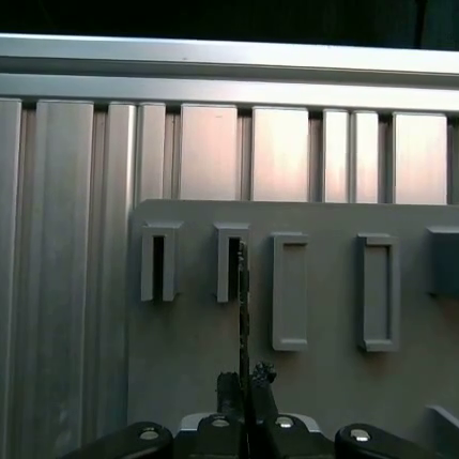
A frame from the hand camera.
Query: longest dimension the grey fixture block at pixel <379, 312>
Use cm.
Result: 5.9cm.
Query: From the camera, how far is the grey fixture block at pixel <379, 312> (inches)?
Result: 8.5in.
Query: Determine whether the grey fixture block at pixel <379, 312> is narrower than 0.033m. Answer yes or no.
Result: Yes.
